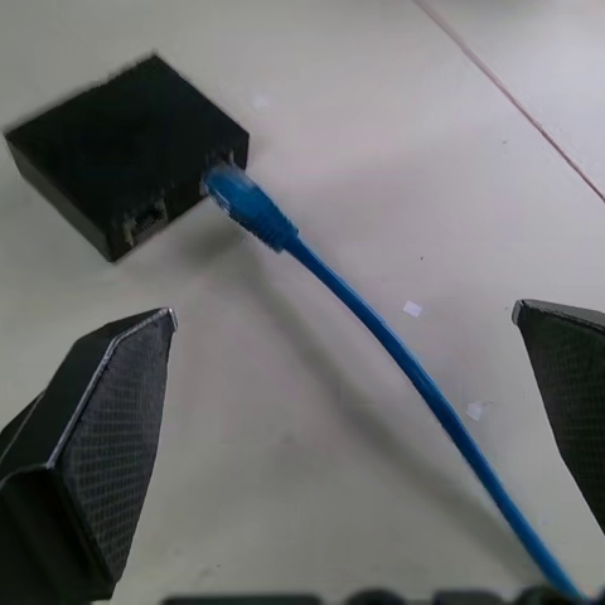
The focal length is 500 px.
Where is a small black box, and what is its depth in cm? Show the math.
Position in the image: (119, 156)
Edge pixels: (52, 202), (202, 96)
Apparent span = √((202 - 52)² + (202 - 96)²) = 184 px
Actual span ≈ 6.3 cm
Depth = focal length · actual span / apparent span = 500 · 6.3 / 184 = 17.1 cm
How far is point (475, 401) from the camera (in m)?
0.15
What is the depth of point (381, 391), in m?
0.15
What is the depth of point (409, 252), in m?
0.18
